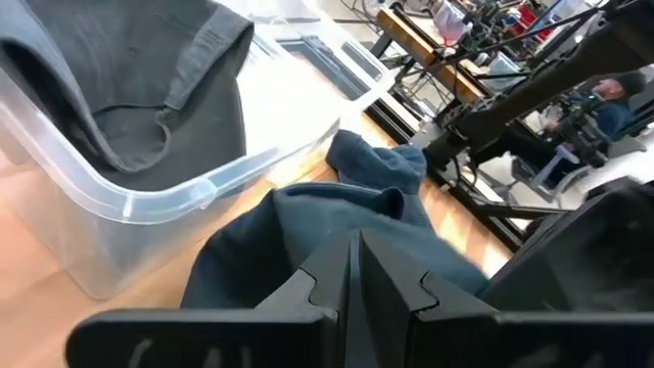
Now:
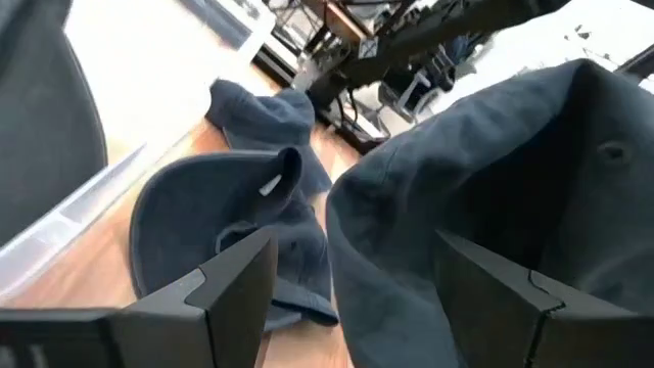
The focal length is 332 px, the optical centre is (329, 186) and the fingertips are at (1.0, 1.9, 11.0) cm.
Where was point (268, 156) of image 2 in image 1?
[373, 193]
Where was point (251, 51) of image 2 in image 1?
[365, 102]
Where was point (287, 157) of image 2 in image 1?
[390, 198]
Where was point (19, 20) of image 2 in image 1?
[214, 70]
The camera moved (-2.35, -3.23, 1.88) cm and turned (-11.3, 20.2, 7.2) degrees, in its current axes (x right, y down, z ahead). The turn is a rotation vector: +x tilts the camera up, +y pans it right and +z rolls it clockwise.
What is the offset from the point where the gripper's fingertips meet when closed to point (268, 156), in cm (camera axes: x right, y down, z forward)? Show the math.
Match in image 1: (373, 193)
Lens distortion: small
With the camera's turn undone = (373, 193) rotated by (11.3, -20.2, -7.2) degrees = (250, 128)
Disparity in y = 128 − 156 = -28 px
Pixels from centre = 128 − 186 = -58 px
Depth = (focal length × move down − pixels from centre × move ahead) ÷ disparity = (332 × (-3.23) − (-58) × 1.88) ÷ (-28) = (-1072.36 − (-109.04)) ÷ (-28) = -963.32 ÷ (-28) = 34.4 cm
Right of the camera = (x − centre x) × depth ÷ focal length = (268 − 329) × 34.4 ÷ 332 = -6.3 cm
Down from the camera = (y − centre y) × depth ÷ focal length = (156 − 186) × 34.4 ÷ 332 = -3.1 cm
From the fingertips = (right, down, depth) − fingertips = (-6.3, -3.1, 34.4) − (1.0, 1.9, 11.0) = (-7.3, -5.0, 23.4) cm
Would the fingertips close on that exact spot? no
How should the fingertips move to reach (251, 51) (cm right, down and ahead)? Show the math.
Match in image 1: (365, 102)
Lens distortion: small
With the camera's turn undone = (365, 102) rotated by (11.3, -20.2, -7.2) degrees = (228, 27)
Disparity in y = 27 − 51 = -24 px
Pixels from centre = 27 − 186 = -159 px
Depth = (focal length × move down − pixels from centre × move ahead) ÷ disparity = (332 × (-3.23) − (-159) × 1.88) ÷ (-24) = (-1072.36 − (-298.92)) ÷ (-24) = -773.44 ÷ (-24) = 32.2 cm
Right of the camera ≈ -7.5 cm
Down from the camera ≈ -13.2 cm
From the fingertips = (right, down, depth) − fingertips = (-7.5, -13.2, 32.2) − (1.0, 1.9, 11.0) = (-8.5, -15.1, 21.2) cm
Would the fingertips close on that exact spot? no
